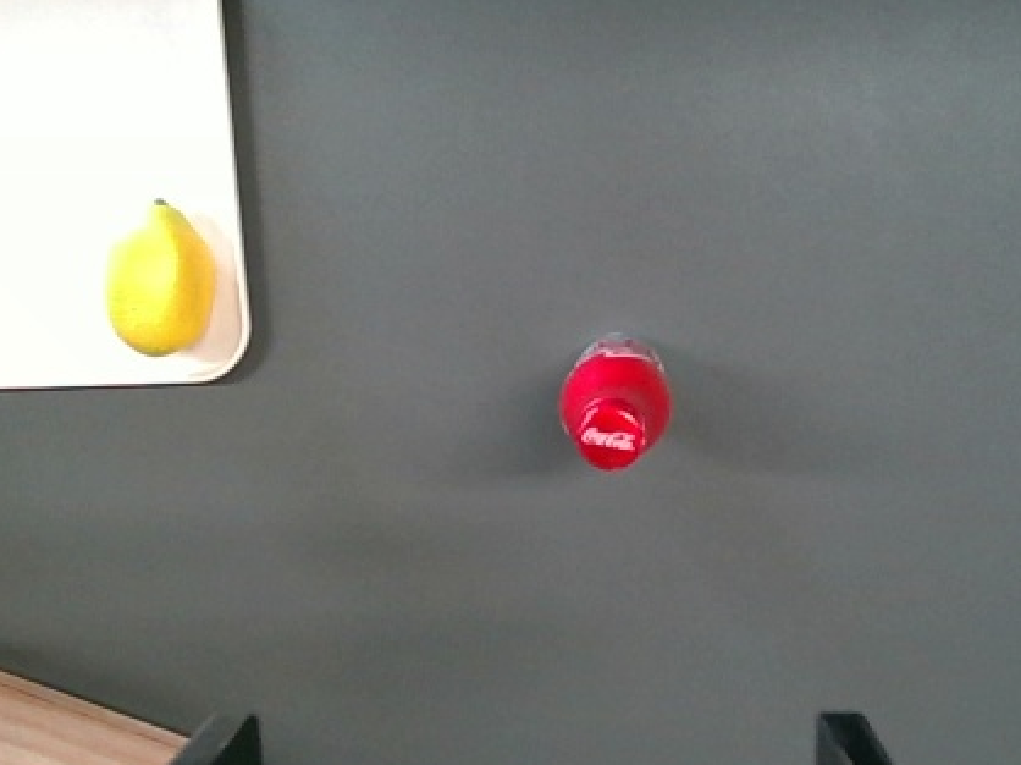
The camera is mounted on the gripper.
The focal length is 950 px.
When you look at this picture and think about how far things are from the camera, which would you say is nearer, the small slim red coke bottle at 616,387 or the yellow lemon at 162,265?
the small slim red coke bottle
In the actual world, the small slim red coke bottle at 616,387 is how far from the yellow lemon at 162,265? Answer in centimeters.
about 26.7 cm
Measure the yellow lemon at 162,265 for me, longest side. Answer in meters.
about 0.085 m
